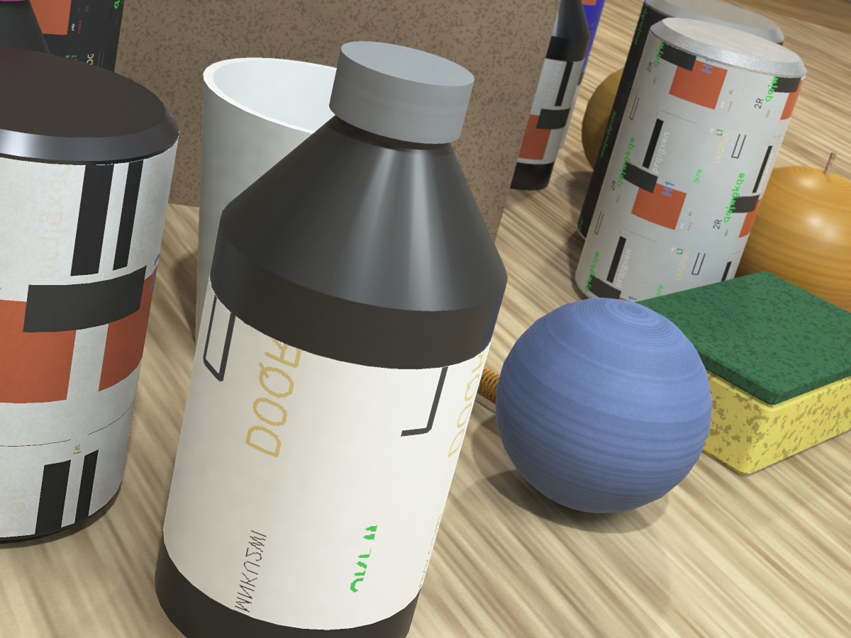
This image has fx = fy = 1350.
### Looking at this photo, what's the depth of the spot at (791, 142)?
963 millimetres

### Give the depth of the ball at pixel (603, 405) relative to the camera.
387 millimetres

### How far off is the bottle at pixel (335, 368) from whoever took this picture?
288 millimetres

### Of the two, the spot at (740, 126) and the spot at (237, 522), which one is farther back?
the spot at (740, 126)

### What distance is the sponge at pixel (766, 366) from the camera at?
475 millimetres

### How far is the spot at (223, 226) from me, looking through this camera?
301 millimetres

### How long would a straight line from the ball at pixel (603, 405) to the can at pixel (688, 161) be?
186 millimetres

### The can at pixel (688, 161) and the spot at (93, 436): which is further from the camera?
the can at pixel (688, 161)

